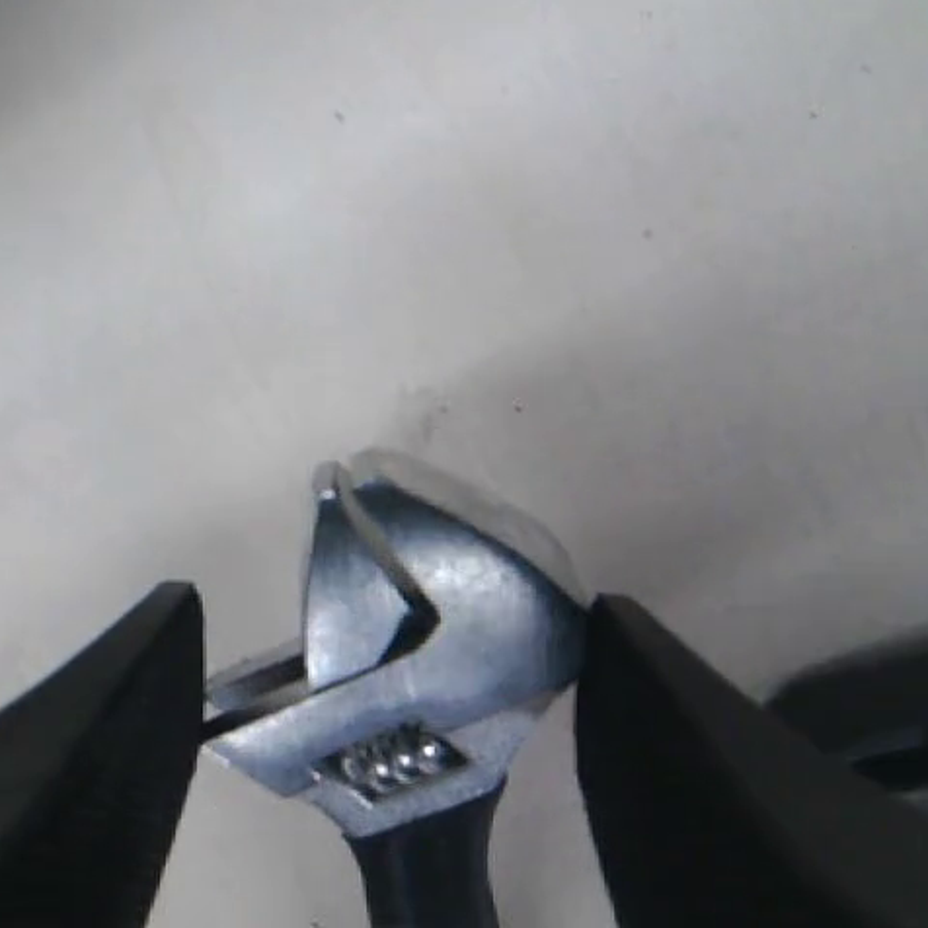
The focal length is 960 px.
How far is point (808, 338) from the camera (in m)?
0.160
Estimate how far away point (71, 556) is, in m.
0.188
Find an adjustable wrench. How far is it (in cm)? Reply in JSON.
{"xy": [386, 718], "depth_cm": 12.2}
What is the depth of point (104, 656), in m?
0.094
